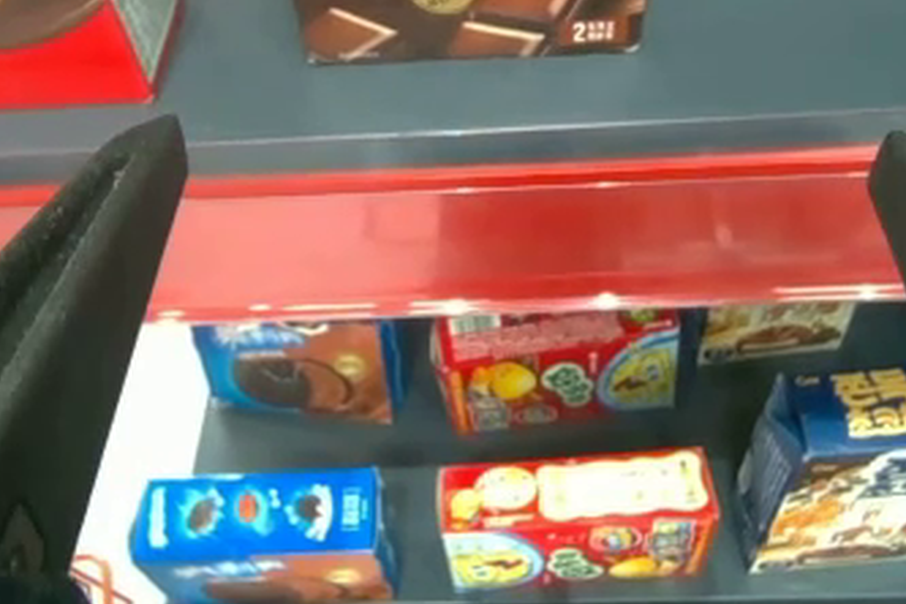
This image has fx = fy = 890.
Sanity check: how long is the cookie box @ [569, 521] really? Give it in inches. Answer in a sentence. I'd put the cookie box @ [569, 521] at 5.8 inches.
